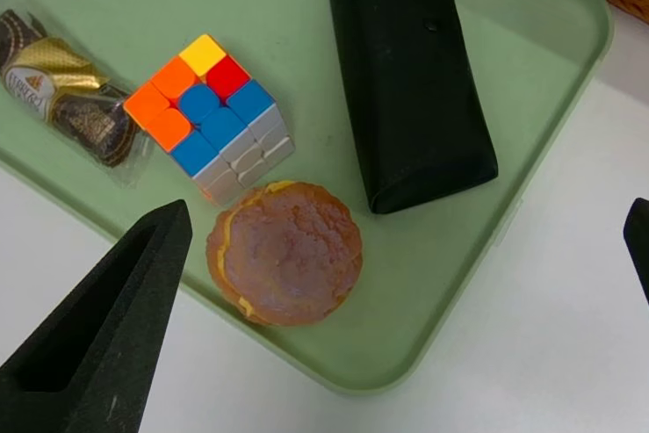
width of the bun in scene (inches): 2.9
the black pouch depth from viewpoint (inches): 11.6
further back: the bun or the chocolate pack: chocolate pack
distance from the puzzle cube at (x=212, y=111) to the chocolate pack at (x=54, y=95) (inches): 4.1
